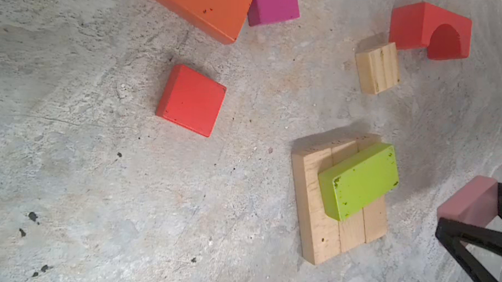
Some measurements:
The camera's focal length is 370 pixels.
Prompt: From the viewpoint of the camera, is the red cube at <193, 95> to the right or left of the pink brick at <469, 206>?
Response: left

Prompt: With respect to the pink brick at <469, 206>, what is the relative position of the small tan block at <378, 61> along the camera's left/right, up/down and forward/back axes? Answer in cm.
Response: left by 6.1, then up by 9.7, then forward by 1.2

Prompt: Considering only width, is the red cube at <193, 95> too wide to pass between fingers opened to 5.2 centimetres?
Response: No.

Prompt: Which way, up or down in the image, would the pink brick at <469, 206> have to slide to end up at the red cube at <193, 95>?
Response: up

